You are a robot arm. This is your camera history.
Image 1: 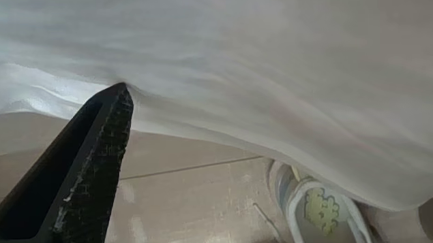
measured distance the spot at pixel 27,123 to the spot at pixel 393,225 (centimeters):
47.5
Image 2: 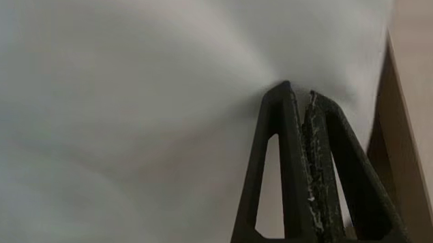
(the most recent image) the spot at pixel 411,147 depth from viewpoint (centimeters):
16.1
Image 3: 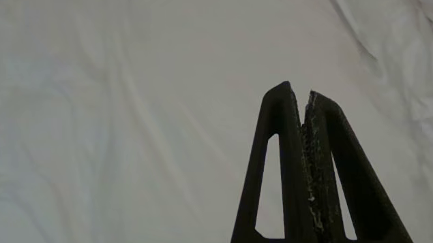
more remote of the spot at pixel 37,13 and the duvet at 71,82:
spot at pixel 37,13
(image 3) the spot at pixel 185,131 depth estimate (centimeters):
54.2
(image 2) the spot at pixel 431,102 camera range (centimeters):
16.3
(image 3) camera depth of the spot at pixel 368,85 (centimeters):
55.7
